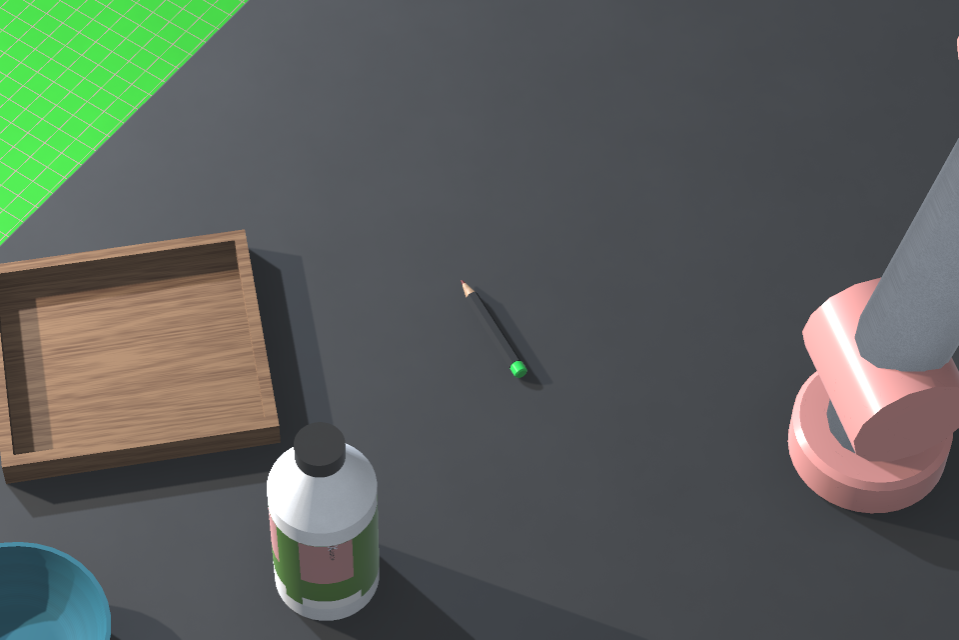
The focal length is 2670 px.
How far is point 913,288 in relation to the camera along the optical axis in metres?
1.569

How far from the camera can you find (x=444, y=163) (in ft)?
6.118

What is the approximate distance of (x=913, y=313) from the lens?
1.579 metres

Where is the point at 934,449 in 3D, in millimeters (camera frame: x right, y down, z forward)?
(289, 82, 1695)

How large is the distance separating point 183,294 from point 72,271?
0.249 ft

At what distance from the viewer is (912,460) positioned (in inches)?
66.54

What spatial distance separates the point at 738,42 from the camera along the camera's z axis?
1933 millimetres

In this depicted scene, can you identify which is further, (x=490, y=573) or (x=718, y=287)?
(x=718, y=287)

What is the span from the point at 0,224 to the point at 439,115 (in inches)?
44.81

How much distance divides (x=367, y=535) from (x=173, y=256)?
0.982 ft

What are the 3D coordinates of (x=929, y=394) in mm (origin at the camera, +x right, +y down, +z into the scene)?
(272, 45, 1614)

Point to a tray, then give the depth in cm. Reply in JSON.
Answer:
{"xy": [131, 357], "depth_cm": 176.3}

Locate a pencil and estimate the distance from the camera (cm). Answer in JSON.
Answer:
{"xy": [494, 332], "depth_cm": 177.3}

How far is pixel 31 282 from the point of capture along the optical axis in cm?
179.4

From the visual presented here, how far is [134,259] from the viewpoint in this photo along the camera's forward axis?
5.888 feet

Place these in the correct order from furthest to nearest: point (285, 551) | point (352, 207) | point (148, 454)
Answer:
point (352, 207) → point (148, 454) → point (285, 551)

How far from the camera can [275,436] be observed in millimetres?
1724

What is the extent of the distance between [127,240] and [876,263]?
51.2 cm

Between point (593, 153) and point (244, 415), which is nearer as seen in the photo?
point (244, 415)
